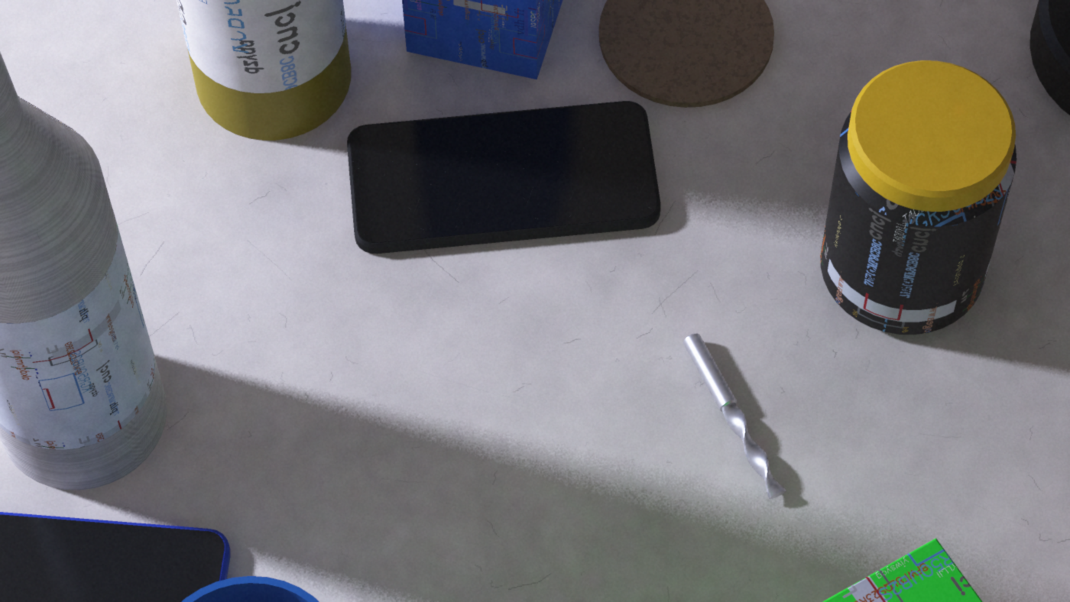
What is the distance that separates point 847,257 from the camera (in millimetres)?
1147

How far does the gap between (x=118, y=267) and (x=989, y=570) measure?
0.397m

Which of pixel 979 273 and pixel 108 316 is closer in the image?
pixel 108 316

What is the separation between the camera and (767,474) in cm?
113.9

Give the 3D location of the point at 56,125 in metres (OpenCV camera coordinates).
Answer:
(-0.183, -0.067, 0.990)

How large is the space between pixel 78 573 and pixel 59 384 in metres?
0.100

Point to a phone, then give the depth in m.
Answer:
(502, 177), 1.218 m

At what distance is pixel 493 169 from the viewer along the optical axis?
4.004 ft

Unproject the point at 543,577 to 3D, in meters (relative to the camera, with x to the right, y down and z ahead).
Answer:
(0.003, 0.120, 1.124)

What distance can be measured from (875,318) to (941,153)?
0.108 m

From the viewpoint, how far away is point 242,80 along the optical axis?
1.198 meters

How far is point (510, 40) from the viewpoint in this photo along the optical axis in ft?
4.045

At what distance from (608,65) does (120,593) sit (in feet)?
1.158

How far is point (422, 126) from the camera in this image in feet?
4.045

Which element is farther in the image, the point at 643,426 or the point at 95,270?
the point at 643,426

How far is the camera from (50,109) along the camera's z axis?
125.0cm

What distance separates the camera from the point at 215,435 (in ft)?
3.807

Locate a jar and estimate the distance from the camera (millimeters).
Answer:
[918,196], 1082 millimeters

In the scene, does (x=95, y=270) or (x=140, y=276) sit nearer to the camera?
(x=95, y=270)
